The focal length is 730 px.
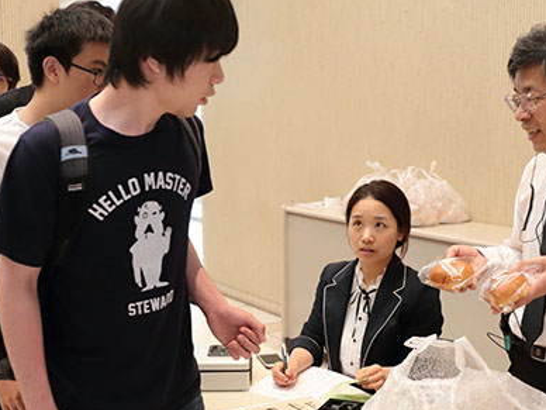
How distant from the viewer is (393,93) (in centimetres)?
465

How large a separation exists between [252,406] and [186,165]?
85 centimetres

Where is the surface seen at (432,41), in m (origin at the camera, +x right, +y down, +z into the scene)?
(0.95, -0.97, 4.35)

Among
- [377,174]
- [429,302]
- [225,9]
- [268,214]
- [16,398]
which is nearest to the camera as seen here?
[225,9]

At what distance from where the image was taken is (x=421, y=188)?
13.1 feet

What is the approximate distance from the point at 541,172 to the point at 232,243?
4.49m

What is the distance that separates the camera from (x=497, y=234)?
3.76 metres

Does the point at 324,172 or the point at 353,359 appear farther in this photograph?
the point at 324,172

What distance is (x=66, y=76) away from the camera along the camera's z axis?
178 cm

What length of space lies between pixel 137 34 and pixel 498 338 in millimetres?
2408

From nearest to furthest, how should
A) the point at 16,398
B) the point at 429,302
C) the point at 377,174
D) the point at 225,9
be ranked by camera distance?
the point at 225,9, the point at 16,398, the point at 429,302, the point at 377,174

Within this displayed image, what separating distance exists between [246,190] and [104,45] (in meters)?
4.39

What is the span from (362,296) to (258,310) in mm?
3675

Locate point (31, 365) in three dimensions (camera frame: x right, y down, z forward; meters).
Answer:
(-0.42, 0.28, 1.25)

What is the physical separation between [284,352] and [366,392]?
41 centimetres

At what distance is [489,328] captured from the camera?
334cm

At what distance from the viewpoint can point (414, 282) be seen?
7.73 feet

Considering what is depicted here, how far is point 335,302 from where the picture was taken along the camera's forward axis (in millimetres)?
2468

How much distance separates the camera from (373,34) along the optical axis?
4.78 meters

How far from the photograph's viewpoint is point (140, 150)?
1.32 m

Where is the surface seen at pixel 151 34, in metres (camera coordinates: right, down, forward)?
(-0.20, -0.28, 1.20)

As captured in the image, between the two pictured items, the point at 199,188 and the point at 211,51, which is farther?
the point at 199,188

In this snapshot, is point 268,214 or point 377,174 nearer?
point 377,174
